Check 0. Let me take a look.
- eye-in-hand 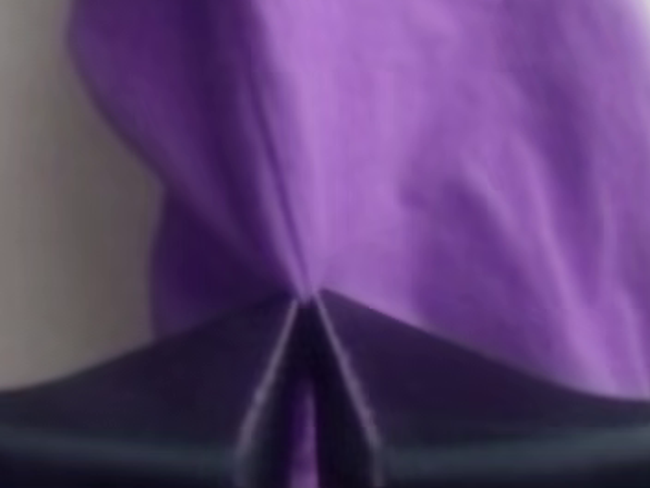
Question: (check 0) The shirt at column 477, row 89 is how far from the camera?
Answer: 0.152 meters.

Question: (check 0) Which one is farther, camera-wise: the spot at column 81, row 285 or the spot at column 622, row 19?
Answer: The spot at column 81, row 285.

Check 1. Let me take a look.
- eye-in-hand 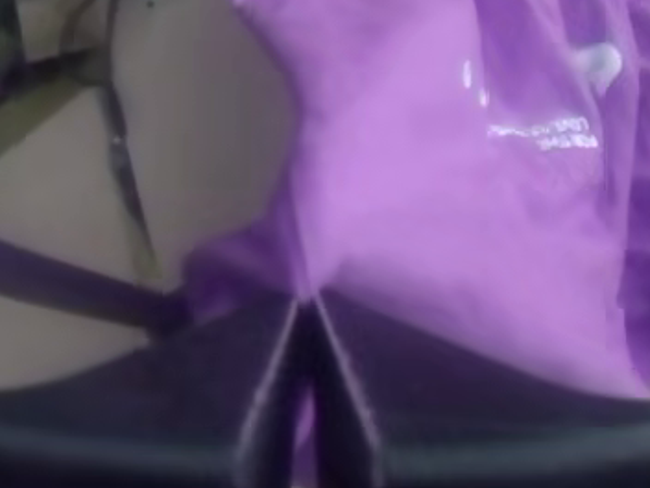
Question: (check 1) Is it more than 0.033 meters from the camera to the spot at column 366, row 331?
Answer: Yep.

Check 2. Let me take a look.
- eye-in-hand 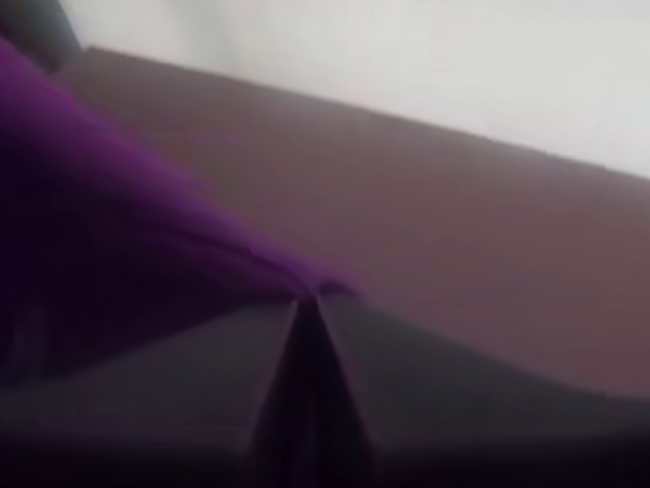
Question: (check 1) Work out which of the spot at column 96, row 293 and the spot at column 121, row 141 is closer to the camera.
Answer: The spot at column 96, row 293.

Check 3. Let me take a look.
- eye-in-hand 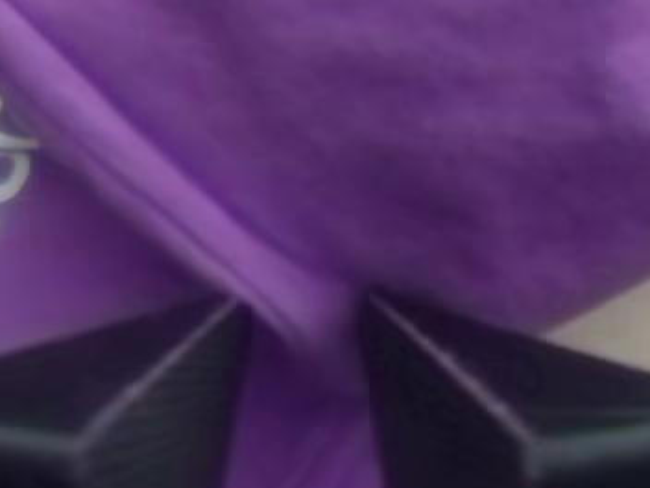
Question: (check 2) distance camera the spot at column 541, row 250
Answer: 0.466 meters.

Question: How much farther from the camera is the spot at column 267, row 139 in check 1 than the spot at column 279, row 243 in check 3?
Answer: 0.343 meters.

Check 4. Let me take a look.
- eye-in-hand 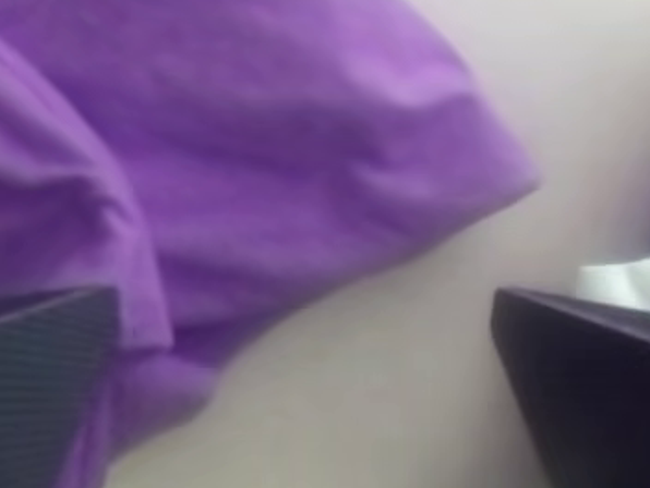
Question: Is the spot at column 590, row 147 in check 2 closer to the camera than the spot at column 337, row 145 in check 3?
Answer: Nope.

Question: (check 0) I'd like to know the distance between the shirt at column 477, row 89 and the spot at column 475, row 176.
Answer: 0.022 meters.

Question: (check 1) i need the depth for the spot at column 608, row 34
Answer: 0.338 meters.

